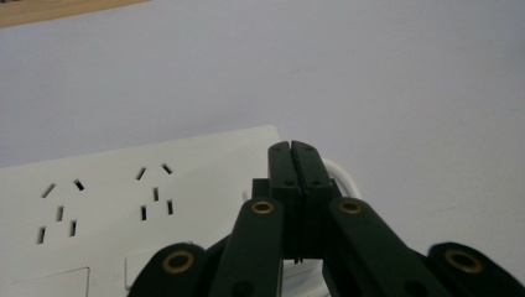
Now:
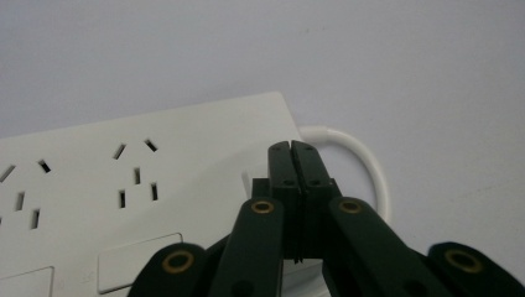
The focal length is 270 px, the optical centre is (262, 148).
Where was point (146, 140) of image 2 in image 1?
[163, 164]
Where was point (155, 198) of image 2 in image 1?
[170, 213]
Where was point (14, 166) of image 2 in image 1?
[54, 184]
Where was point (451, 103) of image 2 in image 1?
[420, 135]
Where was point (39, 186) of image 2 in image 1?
[75, 201]
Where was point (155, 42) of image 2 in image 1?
[166, 79]
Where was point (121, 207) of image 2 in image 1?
[143, 219]
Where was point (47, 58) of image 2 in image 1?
[73, 92]
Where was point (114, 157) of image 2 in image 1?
[136, 178]
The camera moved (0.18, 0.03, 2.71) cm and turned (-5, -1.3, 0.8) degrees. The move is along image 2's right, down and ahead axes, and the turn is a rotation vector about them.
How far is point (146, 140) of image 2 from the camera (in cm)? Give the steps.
Same point in image 1: (163, 164)
Lens distortion: small
With the camera's turn undone = (163, 164) rotated by (5, 1.3, -0.8) degrees = (170, 142)
Shift in x = 170 - 146 = 24 px
Pixels from centre = 170 - 262 = -92 px
Depth = (focal length · move right - pixels from centre · move ahead) / shift = (270 · 0.18 - (-92) · 2.71) / 24 = (48.6 - (-249.32)) / 24 = 297.92 / 24 = 12.4 cm
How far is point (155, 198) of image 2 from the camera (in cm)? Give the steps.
Same point in image 1: (170, 213)
Lens distortion: small
With the camera's turn undone = (170, 213) rotated by (5, 1.3, -0.8) degrees = (179, 189)
Shift in x = 179 - 155 = 24 px
Pixels from centre = 179 - 262 = -83 px
Depth = (focal length · move right - pixels from centre · move ahead) / shift = (270 · 0.18 - (-83) · 2.71) / 24 = (48.6 - (-224.93)) / 24 = 273.53 / 24 = 11.4 cm
